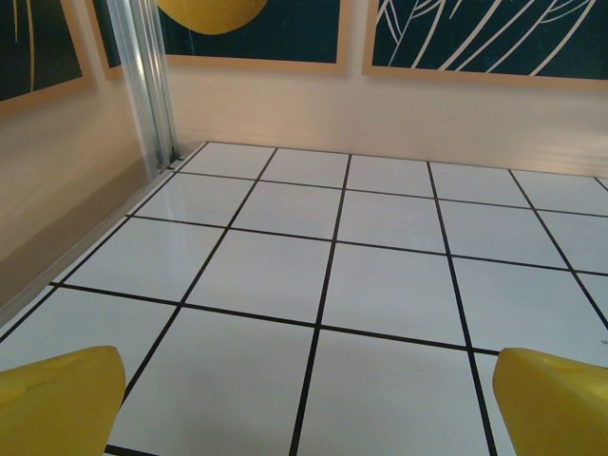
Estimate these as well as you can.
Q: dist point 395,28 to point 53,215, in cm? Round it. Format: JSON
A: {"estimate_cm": 41}
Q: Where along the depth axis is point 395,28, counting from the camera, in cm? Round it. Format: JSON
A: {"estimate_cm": 42}
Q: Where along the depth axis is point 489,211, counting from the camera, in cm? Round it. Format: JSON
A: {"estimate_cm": 39}
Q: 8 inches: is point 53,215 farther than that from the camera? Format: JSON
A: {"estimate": true}
